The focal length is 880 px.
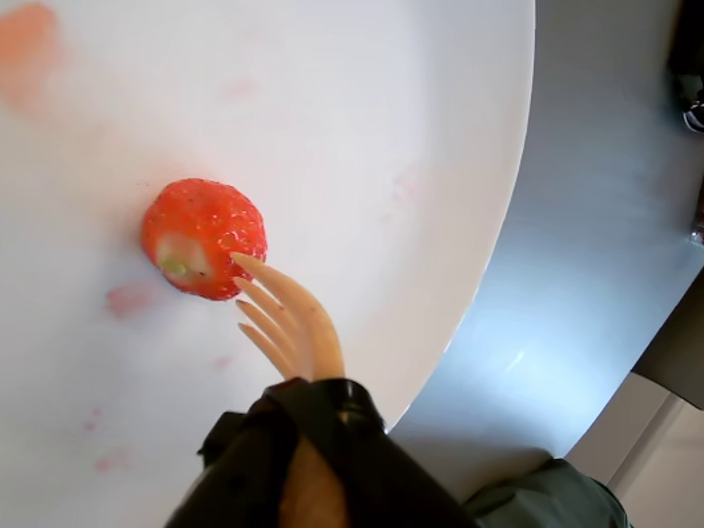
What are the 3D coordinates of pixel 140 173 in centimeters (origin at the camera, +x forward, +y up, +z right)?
(21.4, 2.2, -5.2)

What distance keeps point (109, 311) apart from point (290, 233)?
6.0cm

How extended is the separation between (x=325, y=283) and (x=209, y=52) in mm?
90

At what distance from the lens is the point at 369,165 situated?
0.894 feet

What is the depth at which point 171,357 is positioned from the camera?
242 mm

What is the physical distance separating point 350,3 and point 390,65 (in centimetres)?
2.7

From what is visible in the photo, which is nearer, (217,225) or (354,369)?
(217,225)

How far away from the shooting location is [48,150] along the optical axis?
0.20 metres

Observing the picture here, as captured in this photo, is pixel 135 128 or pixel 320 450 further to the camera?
pixel 135 128

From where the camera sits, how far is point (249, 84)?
0.746 feet

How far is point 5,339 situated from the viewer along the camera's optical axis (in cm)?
20.6

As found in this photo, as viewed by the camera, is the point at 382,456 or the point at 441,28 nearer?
the point at 382,456

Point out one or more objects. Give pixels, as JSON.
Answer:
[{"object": "tines", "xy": [268, 306]}]

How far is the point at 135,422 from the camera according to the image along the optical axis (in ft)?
0.79

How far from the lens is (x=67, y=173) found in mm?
200

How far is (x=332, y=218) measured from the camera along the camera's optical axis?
270mm

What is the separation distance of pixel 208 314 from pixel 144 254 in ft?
0.10

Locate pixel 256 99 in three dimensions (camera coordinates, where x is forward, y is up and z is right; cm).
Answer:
(23.1, 4.3, -2.5)
